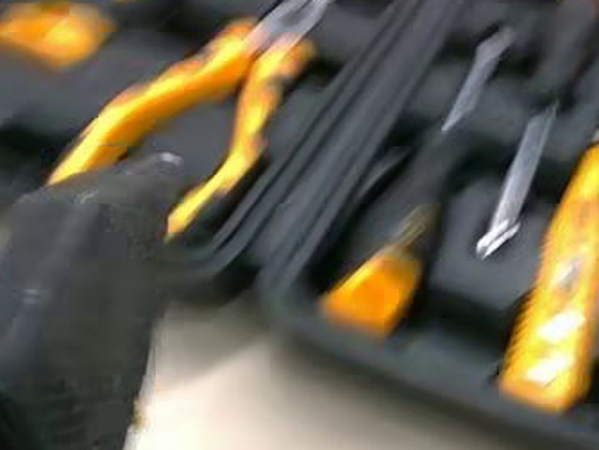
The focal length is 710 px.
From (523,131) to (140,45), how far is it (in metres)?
0.142

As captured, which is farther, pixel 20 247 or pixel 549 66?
pixel 549 66

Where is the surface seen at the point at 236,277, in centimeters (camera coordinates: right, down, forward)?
(-1.8, 1.5, 20.7)

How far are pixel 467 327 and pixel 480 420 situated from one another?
3.1 cm

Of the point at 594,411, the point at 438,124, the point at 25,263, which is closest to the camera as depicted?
the point at 25,263

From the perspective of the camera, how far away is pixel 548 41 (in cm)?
27.1

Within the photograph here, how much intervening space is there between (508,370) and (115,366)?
0.135 metres

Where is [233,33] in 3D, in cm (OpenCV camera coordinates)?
(-2.4, -7.2, 26.8)

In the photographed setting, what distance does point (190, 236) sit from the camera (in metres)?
0.206

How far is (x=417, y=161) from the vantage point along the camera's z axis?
23.2cm

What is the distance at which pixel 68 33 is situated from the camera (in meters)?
0.262

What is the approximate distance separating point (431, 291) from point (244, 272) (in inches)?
2.16

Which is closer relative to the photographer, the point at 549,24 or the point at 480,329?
the point at 480,329

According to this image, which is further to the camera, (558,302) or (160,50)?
(160,50)

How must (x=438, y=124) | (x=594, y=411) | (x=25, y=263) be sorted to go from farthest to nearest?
(x=438, y=124), (x=594, y=411), (x=25, y=263)

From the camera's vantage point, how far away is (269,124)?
23.9 cm

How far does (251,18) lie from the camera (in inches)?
10.86

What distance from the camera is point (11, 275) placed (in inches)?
2.56

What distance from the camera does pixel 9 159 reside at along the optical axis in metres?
0.235

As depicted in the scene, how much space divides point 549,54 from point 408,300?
0.129 m

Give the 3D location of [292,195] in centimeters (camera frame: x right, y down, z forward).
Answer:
(-0.2, -0.9, 22.0)

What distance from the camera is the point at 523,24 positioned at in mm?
280

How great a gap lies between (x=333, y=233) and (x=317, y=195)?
0.048 ft
